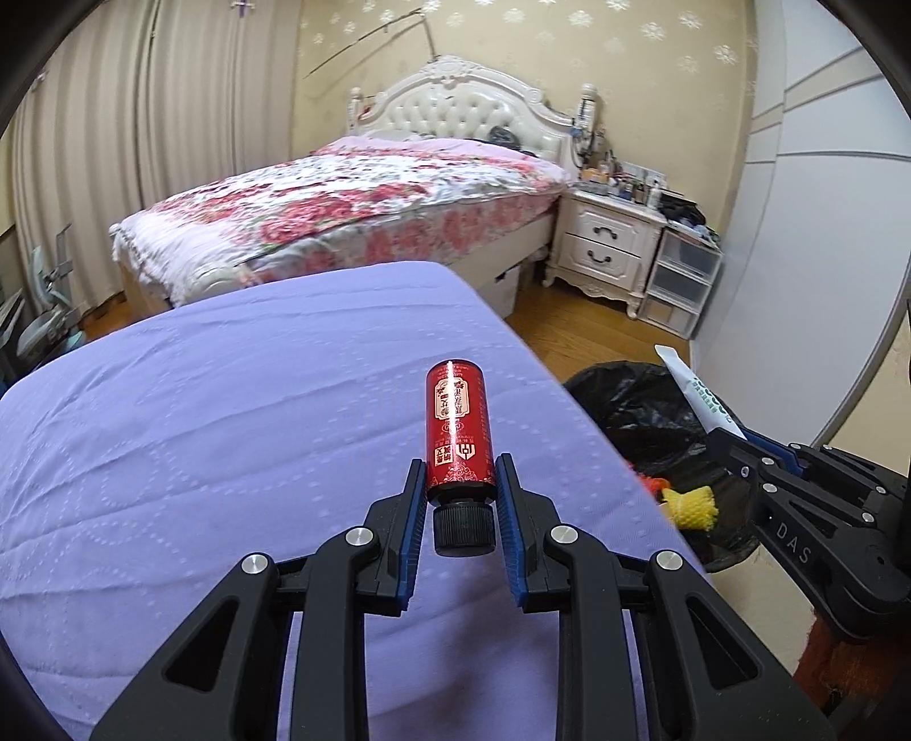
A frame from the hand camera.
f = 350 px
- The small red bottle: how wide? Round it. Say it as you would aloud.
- Two centimetres
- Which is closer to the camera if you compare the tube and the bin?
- The tube
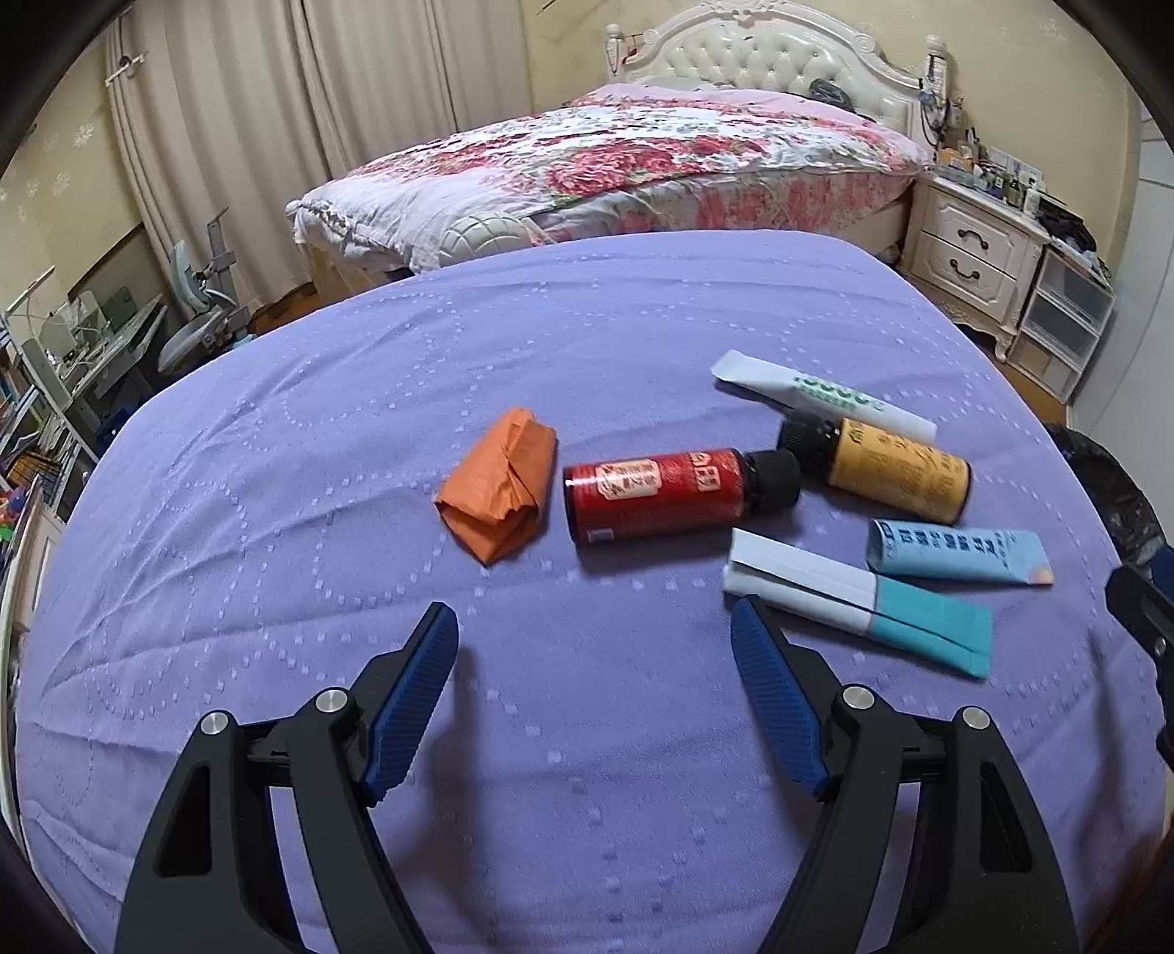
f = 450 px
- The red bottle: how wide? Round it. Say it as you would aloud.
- Two centimetres
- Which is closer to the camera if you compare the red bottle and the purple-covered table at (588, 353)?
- The red bottle
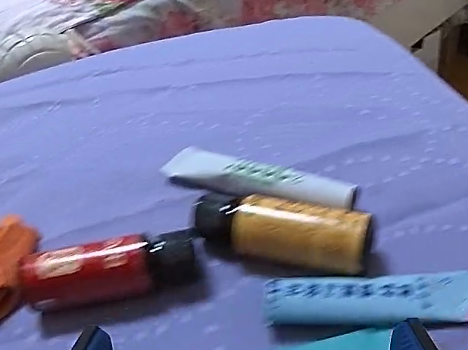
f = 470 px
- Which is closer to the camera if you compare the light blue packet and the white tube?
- The light blue packet
